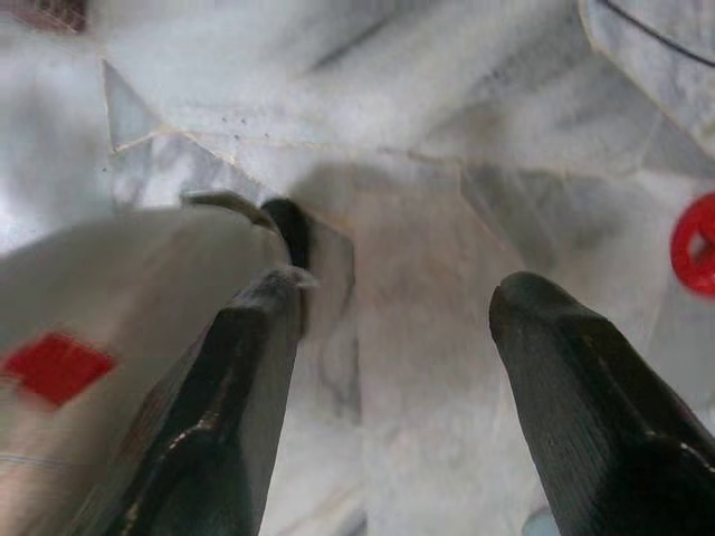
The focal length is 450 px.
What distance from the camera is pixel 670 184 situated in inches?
24.98

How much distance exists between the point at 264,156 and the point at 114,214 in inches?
8.82

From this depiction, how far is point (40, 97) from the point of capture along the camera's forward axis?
59.4 centimetres

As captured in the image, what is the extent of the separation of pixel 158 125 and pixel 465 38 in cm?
42.3

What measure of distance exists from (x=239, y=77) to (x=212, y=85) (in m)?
0.037

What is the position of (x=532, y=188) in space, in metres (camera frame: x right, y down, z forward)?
(0.240, -0.108, 0.625)

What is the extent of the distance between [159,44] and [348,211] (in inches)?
12.92

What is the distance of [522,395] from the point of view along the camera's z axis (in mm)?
89

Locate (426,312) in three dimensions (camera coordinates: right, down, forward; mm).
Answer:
(96, 65, 647)

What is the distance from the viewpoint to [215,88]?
0.597 metres

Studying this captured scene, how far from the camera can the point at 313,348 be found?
2.146 feet

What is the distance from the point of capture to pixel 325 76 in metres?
0.595

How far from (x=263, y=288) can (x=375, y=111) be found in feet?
1.843

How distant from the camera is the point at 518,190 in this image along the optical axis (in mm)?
625

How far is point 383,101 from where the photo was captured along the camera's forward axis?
0.601m

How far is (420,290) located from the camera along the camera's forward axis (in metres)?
0.642

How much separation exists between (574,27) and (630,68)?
0.096 metres

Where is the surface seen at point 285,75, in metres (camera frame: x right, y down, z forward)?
(-0.097, -0.252, 0.595)
